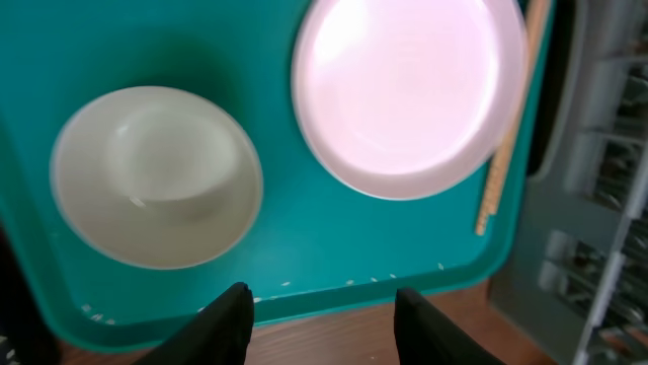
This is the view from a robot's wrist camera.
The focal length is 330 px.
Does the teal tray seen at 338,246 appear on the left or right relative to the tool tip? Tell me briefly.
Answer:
Right, no doubt.
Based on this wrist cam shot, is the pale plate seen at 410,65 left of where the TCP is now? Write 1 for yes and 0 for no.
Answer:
0
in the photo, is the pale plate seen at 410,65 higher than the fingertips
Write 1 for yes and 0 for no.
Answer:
1.
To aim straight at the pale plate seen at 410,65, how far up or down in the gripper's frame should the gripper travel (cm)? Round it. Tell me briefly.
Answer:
Roughly 4 centimeters up.
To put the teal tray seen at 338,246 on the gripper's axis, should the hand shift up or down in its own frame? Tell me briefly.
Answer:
Move the gripper down.
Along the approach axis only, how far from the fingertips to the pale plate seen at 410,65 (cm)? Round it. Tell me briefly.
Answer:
Still 20 centimeters.
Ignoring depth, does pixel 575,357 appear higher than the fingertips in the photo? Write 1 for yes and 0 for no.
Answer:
0.
